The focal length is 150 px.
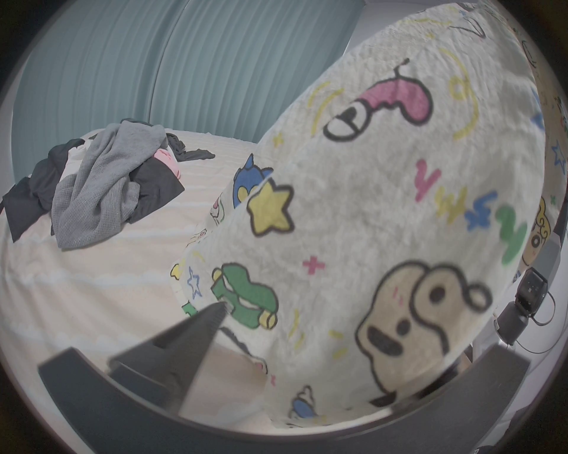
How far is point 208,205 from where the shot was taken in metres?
0.272

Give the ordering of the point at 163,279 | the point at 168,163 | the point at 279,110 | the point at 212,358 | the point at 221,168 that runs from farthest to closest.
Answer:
the point at 279,110
the point at 221,168
the point at 168,163
the point at 163,279
the point at 212,358

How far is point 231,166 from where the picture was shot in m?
0.486

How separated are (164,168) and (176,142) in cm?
23.2

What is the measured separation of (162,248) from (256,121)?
1560mm

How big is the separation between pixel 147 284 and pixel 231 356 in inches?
4.36

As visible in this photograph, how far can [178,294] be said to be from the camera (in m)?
0.130

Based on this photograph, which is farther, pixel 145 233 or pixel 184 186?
pixel 184 186

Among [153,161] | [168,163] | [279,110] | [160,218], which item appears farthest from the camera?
[279,110]

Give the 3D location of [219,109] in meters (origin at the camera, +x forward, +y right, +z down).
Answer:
(1.052, -0.543, -1.008)

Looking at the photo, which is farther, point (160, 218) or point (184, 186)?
point (184, 186)

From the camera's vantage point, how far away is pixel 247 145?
0.923m

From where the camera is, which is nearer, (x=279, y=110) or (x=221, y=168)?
(x=221, y=168)

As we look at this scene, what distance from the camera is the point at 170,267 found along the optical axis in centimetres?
14.9

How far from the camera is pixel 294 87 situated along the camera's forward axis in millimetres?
1234

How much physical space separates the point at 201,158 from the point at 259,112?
3.873ft

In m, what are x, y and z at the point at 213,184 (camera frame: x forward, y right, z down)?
(0.348, -0.170, -0.104)

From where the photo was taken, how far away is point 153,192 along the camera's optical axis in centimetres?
22.2

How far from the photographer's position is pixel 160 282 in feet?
0.426

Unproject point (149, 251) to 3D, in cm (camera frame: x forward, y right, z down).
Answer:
(15.0, -16.4, 3.0)

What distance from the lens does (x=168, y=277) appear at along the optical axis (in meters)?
0.139

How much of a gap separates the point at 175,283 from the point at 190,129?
142.1cm

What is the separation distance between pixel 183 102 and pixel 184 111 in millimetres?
76
